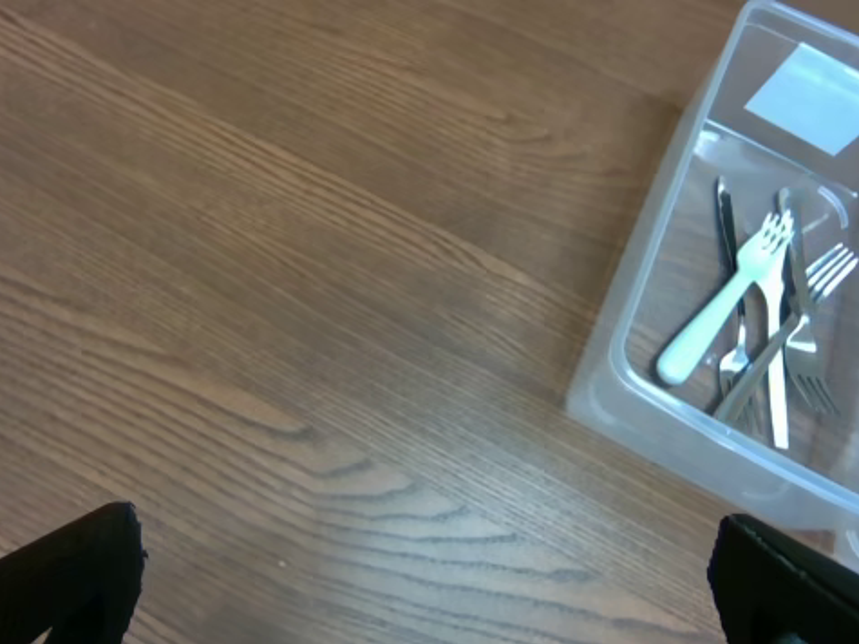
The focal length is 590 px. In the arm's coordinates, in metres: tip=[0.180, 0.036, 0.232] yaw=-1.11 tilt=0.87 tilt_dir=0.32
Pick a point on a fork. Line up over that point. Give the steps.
Fork: pixel (764, 250)
Going straight down, the gripper lands at: (351, 561)
Error right in the image ≈ 0.281 m
Error up in the image ≈ 0.211 m
Image right, in the arm's axes = (cos(yaw), sin(yaw)) = (cos(-1.11), sin(-1.11)) = (0.445, -0.896)
Image up, in the arm's axes = (-sin(yaw), cos(yaw)) = (0.896, 0.445)
Move = error right × image right + error up × image up = 0.281 × (0.445, -0.896) + 0.211 × (0.896, 0.445) = (0.314, -0.158) m
Target = tip + move = (0.180, 0.036) + (0.314, -0.158) = (0.494, -0.122) m
Length of the move = √(0.314² + (-0.158)²) = 0.352 m
Lined up before the move (within 0.02 m)? 0.352 ≥ 0.02, so no
